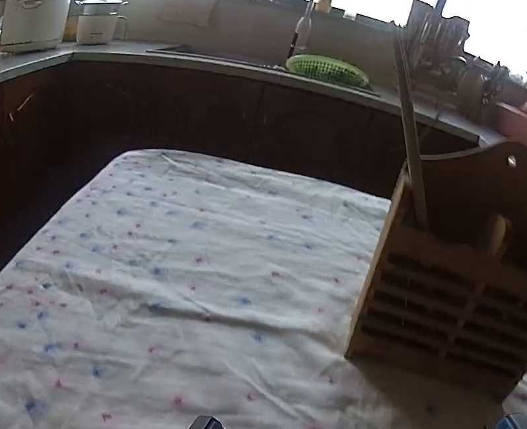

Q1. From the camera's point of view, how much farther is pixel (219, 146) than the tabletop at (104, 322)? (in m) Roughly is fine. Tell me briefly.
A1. 1.07 metres behind.

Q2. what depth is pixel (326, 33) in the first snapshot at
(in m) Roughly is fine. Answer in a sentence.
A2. I'd estimate 1.60 metres.

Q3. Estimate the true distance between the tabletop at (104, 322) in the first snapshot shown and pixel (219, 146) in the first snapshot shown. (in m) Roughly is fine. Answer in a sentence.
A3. It comes to 1.11 metres.

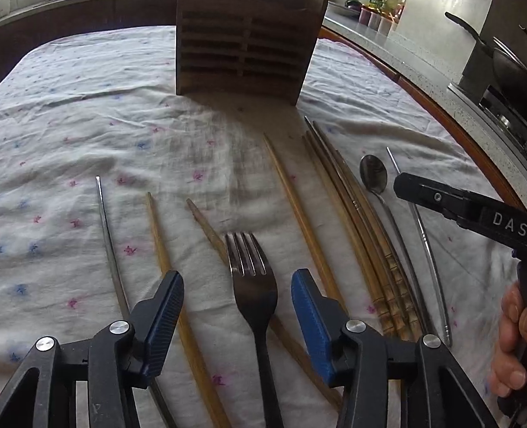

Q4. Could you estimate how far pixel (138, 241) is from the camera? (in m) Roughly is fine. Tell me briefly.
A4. Around 0.15 metres.

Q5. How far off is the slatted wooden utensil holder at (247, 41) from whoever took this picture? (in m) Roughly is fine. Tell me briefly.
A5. Estimated at 0.23 metres.

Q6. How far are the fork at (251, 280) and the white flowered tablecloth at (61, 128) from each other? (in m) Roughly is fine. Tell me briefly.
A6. Approximately 0.22 metres.

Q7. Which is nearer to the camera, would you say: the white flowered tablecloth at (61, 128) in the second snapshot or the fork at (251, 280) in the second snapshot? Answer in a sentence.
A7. I'd say the fork.

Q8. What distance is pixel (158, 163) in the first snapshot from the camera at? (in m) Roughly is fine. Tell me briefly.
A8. Maybe 0.54 metres.

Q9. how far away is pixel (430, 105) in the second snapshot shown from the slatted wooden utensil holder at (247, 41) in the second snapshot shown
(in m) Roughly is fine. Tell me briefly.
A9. Looks like 0.43 metres.

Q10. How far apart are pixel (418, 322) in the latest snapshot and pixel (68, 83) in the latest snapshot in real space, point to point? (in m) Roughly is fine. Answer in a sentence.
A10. It's about 0.44 metres.

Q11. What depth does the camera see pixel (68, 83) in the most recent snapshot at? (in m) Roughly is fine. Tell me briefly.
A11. About 0.24 metres from the camera.

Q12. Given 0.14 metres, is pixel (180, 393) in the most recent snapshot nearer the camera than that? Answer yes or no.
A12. Yes.

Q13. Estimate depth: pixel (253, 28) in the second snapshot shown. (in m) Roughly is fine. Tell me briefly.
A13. 0.22 metres from the camera.

